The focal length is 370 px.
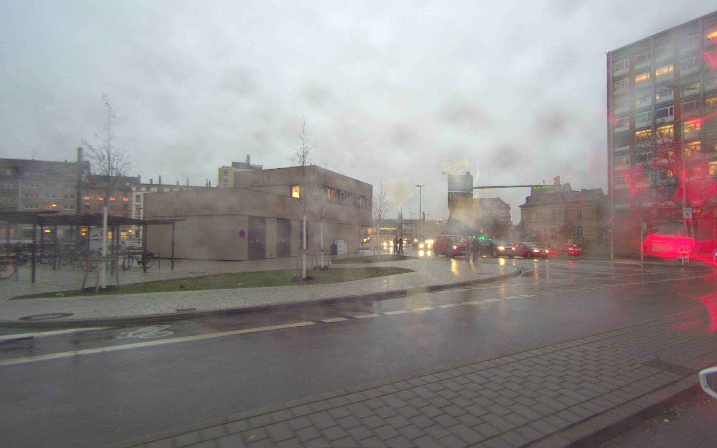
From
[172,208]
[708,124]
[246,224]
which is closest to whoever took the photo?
[708,124]

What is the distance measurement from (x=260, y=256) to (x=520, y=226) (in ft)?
172

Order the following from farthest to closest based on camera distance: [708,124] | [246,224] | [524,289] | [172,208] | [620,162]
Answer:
[620,162] → [172,208] → [246,224] → [708,124] → [524,289]

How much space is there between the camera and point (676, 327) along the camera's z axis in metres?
24.3

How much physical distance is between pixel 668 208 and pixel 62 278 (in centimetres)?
3576

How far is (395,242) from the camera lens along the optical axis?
3803 centimetres

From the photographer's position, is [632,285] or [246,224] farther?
[632,285]

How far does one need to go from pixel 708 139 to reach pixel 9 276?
2438 cm

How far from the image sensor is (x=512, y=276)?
45.9 feet

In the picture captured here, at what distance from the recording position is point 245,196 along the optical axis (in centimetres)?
2412

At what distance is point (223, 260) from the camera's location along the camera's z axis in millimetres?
23421

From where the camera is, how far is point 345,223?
123 ft

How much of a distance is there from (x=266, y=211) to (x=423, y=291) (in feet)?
59.5

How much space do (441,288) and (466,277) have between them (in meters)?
2.42

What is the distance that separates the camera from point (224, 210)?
23556 mm

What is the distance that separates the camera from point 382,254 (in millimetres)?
29707

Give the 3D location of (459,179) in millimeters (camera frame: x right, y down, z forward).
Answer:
(7070, -3323, 26573)

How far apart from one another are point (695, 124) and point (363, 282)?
1088 cm

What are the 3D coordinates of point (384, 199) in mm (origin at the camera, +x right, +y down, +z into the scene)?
(1699, -1867, 26561)

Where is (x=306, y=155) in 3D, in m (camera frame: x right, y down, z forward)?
(-2.04, -2.54, 13.66)

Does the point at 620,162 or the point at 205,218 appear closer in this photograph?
the point at 205,218

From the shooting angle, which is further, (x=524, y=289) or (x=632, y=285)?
(x=632, y=285)

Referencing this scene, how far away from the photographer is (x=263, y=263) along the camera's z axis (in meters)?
23.9
